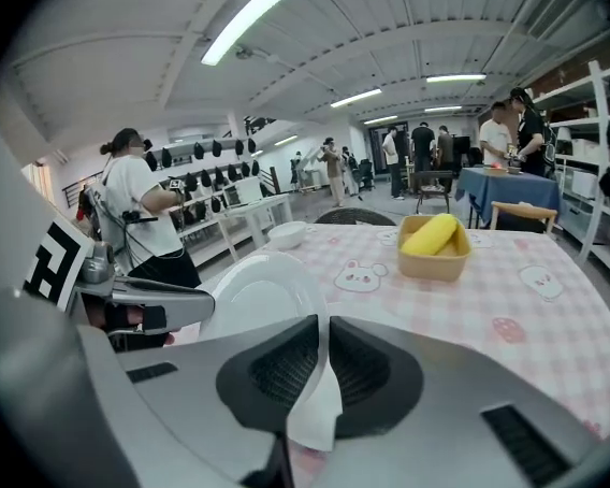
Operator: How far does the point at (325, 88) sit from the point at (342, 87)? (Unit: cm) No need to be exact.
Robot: about 45 cm
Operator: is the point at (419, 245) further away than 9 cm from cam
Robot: yep
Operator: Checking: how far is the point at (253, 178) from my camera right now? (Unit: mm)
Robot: about 1815 mm
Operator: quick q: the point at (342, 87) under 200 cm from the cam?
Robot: nope
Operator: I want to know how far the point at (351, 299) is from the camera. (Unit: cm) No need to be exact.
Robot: about 22 cm
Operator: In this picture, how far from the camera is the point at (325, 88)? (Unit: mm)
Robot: about 3043 mm
